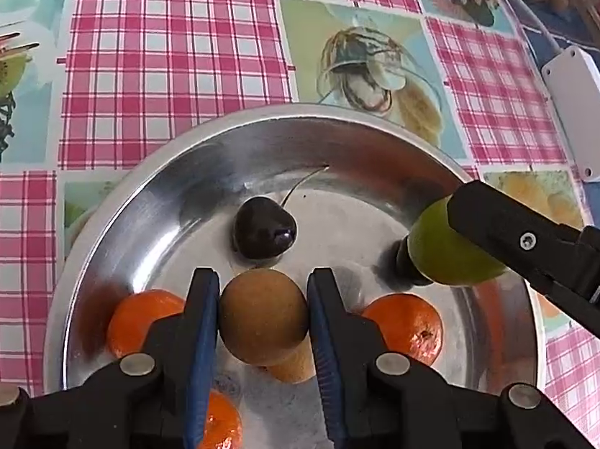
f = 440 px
> Suppose the arm on whichever side of the frame is closer handles the checked cloth at x=146, y=35. Is that the left-side arm?
[A] yes
[B] no
A
> In a top-to-bottom list of what's in the photo, would the brown longan be placed after the cherry at x=262, y=227?
[A] yes
[B] no
A
> Would lifting the checked cloth at x=146, y=35 straight up in the picture leave it on the right side of the image?
[A] yes
[B] no
B
> With fake shallow focus locked on the nearest part of the scene, which of the brown longan or the cherry at x=262, y=227 would look softer?
[A] the cherry
[B] the brown longan
A
> If you cropped rows off the bottom of the photo one at a time, which of the brown longan or the cherry at x=262, y=227 would disappear first?
[A] the cherry
[B] the brown longan
B
> Under the convention that brightness falls off with distance from the lens in a depth image, which object shows up more brightly, the cherry at x=262, y=227 or the brown longan?
[A] the cherry
[B] the brown longan
B
